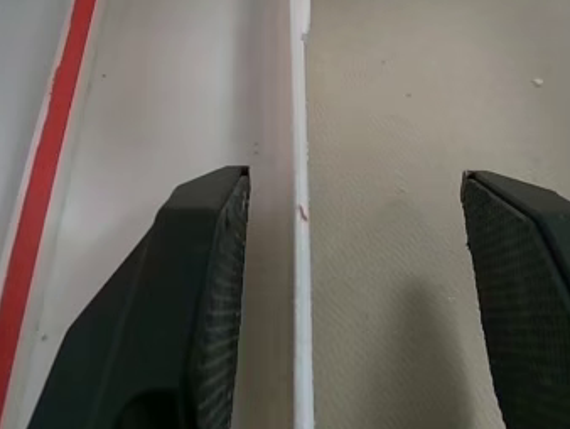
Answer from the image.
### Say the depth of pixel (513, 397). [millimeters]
~100 millimeters

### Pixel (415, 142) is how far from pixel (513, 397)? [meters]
~0.045 meters

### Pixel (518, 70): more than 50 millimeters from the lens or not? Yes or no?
Yes

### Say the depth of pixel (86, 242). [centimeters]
~10.9 centimeters

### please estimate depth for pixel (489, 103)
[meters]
~0.124 meters

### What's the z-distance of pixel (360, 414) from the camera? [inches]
~3.8 inches

